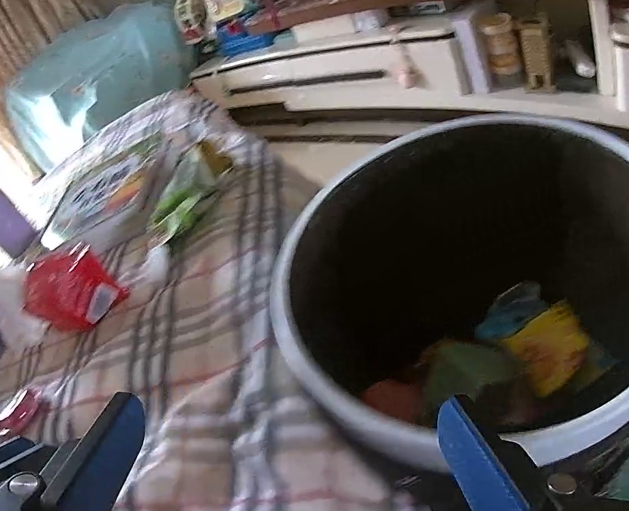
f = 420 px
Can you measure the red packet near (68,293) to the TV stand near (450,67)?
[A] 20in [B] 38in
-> [B] 38in
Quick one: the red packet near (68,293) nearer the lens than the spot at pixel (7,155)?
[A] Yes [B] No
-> [A] Yes
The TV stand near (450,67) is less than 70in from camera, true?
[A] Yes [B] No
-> [A] Yes
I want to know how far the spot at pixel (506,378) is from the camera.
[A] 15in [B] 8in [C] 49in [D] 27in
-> [B] 8in
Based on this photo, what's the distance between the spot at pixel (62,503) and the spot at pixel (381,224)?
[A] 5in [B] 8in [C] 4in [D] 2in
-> [B] 8in
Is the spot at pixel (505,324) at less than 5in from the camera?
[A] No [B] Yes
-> [A] No
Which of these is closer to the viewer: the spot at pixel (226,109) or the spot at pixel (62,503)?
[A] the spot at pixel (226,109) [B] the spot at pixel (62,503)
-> [B] the spot at pixel (62,503)
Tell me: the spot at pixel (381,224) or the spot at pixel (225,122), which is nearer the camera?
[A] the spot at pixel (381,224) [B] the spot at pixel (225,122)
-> [A] the spot at pixel (381,224)
